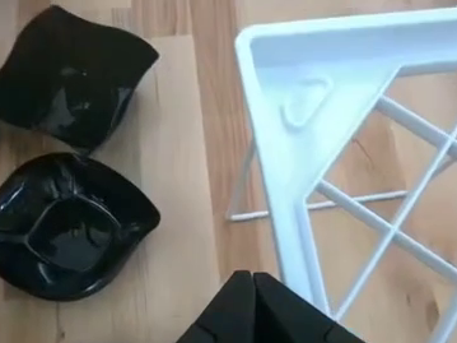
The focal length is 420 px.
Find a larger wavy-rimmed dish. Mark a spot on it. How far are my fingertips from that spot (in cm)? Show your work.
Where the fingertips would meet: at (252, 288), depth ≈ 10.9 cm
Larger wavy-rimmed dish: at (61, 226), depth ≈ 24.1 cm
Ahead = object depth - fingertip depth = 24.1 - 10.9 = 13.2 cm
Right of the fingertips ≈ -9.8 cm
Down from the fingertips ≈ -1.4 cm
Straight-line distance = √(ahead² + right² + down²) = √(13.2² + (-9.8)² + (-1.4)²) = 16.5 cm
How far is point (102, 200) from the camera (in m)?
0.243
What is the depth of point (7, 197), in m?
0.241
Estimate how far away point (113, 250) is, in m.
0.238
